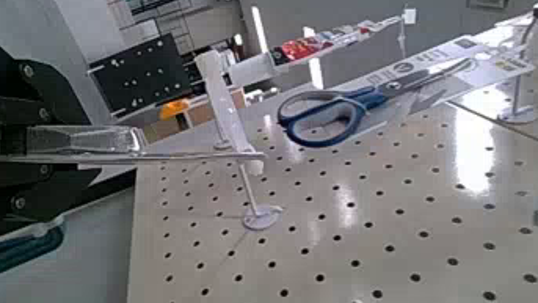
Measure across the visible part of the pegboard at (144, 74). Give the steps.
Real size ≈ 107.0 cm
Endpoints: (102, 91), (181, 61)
Size in the image = √((181 − 102)² + (91 − 61)²) = 85 px
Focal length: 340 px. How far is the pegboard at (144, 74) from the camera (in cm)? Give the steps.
Distance from the camera = focal length × real size / size in the image = 340 × 107.0 / 85 = 428.0 cm
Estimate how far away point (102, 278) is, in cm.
36.6
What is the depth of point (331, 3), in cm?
340.6
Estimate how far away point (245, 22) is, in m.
6.762
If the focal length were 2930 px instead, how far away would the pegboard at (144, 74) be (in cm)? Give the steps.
Distance from the camera = focal length × real size / size in the image = 2930 × 107.0 / 85 = 3688.4 cm
